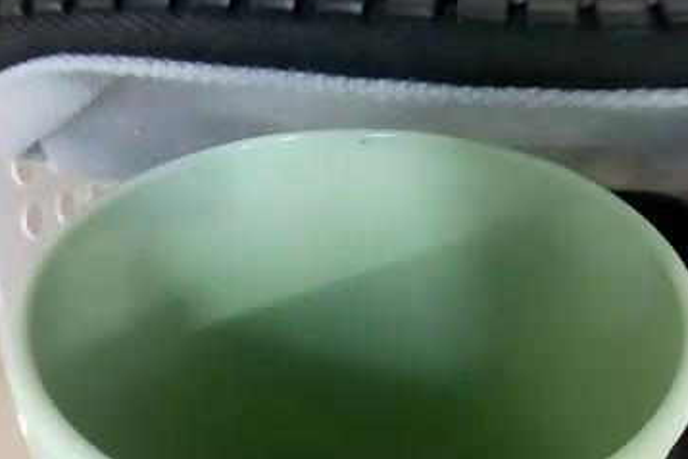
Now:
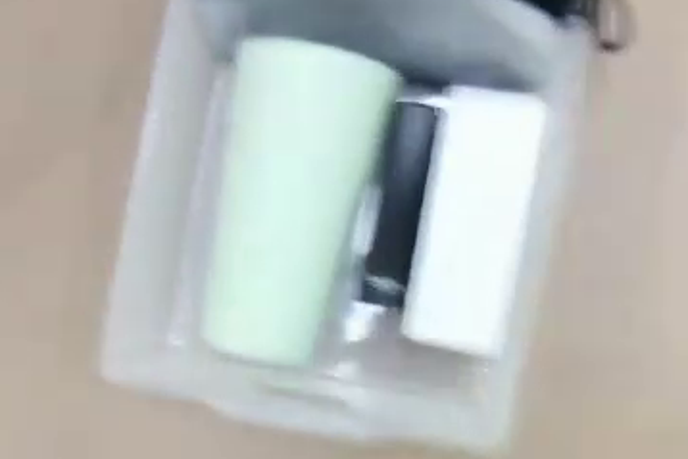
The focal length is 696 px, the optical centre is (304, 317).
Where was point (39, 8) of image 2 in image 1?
out of view
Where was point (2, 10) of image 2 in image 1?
out of view
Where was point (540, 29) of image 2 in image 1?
out of view
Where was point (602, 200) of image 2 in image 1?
out of view
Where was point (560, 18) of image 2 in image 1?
out of view
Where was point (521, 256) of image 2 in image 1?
out of view
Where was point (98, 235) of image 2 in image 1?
out of view
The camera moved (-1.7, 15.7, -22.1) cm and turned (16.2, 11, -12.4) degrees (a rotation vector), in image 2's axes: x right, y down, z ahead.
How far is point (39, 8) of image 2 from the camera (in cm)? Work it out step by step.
Same point in image 1: out of view, so can't triangulate
Depth ≈ 42.7 cm
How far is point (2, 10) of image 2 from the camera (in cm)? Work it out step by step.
Same point in image 1: out of view, so can't triangulate
Depth ≈ 43.1 cm
